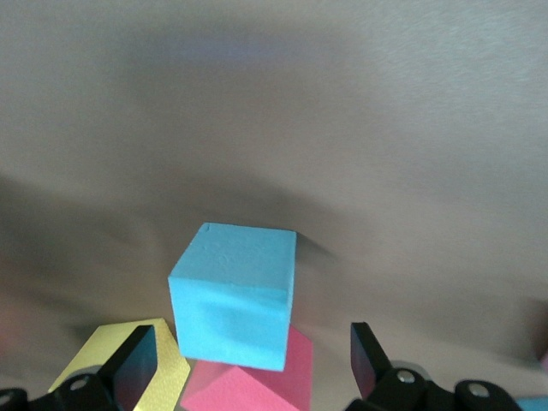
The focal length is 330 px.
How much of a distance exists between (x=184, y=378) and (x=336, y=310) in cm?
14.7

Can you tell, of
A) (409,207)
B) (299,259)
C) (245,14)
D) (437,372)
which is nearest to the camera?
(245,14)

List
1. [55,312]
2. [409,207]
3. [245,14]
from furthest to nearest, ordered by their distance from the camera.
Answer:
[55,312], [409,207], [245,14]

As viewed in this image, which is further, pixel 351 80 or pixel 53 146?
pixel 53 146

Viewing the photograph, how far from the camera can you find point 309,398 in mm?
217

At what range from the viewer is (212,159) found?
19.7cm

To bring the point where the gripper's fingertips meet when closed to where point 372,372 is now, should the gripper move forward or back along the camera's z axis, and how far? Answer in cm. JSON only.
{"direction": "back", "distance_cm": 4.9}

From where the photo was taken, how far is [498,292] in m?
0.21

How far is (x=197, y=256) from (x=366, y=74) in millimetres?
131

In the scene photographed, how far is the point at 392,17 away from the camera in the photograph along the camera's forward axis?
153 millimetres

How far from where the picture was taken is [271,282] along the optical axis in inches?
6.65

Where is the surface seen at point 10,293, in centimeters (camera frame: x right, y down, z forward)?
(-22.2, 7.2, 27.4)

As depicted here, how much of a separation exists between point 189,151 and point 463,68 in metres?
0.15

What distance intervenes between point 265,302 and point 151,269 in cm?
11.5

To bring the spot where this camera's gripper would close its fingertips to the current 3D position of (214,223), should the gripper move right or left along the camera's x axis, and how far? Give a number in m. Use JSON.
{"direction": "left", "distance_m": 0.029}

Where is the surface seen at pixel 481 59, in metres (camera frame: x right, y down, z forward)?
(0.097, -0.070, 0.155)

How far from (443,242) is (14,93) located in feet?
0.90

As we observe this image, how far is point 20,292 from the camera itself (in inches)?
10.70

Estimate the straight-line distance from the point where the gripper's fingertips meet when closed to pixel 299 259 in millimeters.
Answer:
67

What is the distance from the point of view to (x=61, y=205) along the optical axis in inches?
8.94

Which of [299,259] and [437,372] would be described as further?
[437,372]

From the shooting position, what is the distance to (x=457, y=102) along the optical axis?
0.17m

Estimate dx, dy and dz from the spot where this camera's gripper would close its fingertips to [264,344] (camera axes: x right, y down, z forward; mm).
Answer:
(4, 14, 14)

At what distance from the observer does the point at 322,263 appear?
0.719ft

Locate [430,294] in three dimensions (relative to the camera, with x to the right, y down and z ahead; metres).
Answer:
(0.102, 0.058, 0.218)

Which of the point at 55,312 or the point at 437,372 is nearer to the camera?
the point at 437,372

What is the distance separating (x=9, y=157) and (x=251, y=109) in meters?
0.17
